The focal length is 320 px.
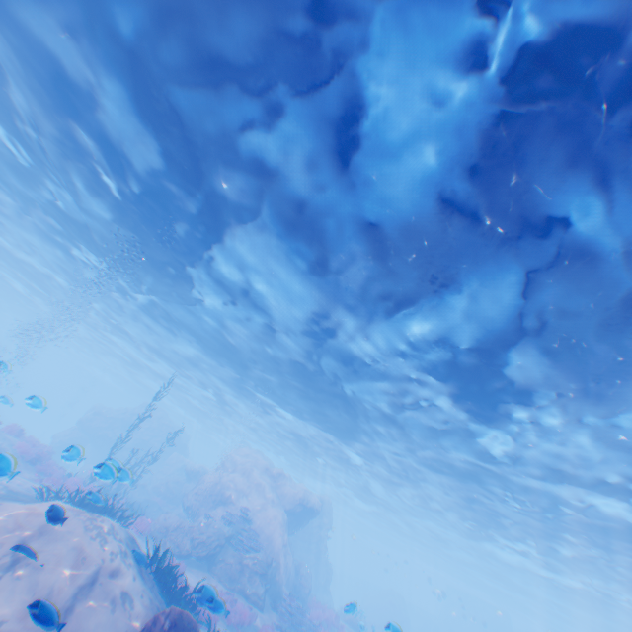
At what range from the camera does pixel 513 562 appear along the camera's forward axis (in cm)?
3123

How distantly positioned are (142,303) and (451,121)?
73.1 feet

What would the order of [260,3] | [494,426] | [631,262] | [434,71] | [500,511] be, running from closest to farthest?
[434,71] → [260,3] → [631,262] → [494,426] → [500,511]

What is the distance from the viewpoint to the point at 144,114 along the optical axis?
9867 millimetres

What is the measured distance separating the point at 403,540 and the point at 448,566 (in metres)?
8.10

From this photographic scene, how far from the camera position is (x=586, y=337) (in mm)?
8930

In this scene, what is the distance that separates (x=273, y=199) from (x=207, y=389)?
2767 centimetres

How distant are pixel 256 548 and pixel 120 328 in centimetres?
2285

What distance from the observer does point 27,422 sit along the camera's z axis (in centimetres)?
5806

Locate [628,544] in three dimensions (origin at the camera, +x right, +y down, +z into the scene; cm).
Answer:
(1723, 1260, 1742)

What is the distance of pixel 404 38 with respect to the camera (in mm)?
5898

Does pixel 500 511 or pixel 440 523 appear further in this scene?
pixel 440 523

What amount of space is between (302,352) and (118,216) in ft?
36.9

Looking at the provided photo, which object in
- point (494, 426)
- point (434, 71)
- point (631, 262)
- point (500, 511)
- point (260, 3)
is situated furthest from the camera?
point (500, 511)

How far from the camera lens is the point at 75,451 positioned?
838cm

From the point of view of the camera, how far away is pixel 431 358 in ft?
41.9

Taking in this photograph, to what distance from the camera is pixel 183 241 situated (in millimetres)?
14281

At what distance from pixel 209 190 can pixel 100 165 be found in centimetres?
553

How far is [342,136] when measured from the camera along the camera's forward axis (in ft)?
25.4

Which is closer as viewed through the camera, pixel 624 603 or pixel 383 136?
pixel 383 136

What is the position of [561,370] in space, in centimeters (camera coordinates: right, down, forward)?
(795, 178, 1024)

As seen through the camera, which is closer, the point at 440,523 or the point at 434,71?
the point at 434,71

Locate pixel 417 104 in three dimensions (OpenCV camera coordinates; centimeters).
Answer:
(211, -441, 658)
